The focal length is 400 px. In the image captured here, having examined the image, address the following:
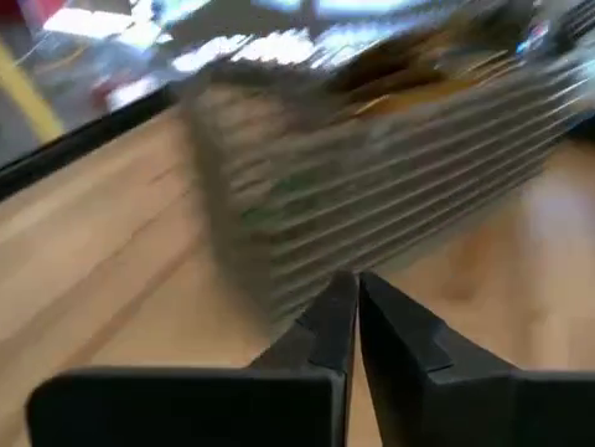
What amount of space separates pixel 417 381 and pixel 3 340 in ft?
0.92

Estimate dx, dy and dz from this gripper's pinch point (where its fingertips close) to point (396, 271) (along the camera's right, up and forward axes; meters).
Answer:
(0.057, -0.015, 0.180)

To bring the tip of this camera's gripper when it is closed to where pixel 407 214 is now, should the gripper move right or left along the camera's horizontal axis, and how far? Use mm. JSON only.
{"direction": "right", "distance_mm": 56}

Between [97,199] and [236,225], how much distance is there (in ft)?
0.75

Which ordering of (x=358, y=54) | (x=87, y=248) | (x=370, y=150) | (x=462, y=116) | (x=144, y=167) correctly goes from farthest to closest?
(x=144, y=167), (x=87, y=248), (x=462, y=116), (x=370, y=150), (x=358, y=54)

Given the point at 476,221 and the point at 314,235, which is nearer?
the point at 314,235

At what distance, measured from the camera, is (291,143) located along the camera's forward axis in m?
0.17

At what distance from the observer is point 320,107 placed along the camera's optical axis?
0.544ft

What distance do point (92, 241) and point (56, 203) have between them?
75 mm

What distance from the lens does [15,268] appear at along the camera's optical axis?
0.988 ft

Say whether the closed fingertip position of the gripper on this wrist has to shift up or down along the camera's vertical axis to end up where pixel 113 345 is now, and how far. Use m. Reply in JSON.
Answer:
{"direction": "down", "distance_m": 0.054}

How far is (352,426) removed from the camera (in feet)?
0.67

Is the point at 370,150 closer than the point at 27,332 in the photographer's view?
Yes

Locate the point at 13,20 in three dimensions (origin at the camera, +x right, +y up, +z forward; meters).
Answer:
(-2.051, 1.464, 2.967)

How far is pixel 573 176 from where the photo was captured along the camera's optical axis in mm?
406

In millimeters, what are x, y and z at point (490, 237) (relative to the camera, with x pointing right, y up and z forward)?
(161, -12, 328)

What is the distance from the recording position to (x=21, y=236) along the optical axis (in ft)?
1.09

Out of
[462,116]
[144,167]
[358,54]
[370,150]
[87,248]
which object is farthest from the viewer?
[144,167]

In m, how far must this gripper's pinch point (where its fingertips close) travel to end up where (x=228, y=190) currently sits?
0.10

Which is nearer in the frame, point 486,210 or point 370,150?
point 370,150

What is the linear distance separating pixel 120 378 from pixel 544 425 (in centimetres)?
3.7

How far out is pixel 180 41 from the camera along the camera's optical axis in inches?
7.95

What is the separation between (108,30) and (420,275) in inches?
143.43

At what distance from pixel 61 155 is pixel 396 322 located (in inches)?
17.01

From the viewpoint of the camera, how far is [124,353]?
0.793ft

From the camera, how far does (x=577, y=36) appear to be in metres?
0.28

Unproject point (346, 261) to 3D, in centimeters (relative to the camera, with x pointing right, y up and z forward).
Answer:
(3.0, -2.3, 24.0)
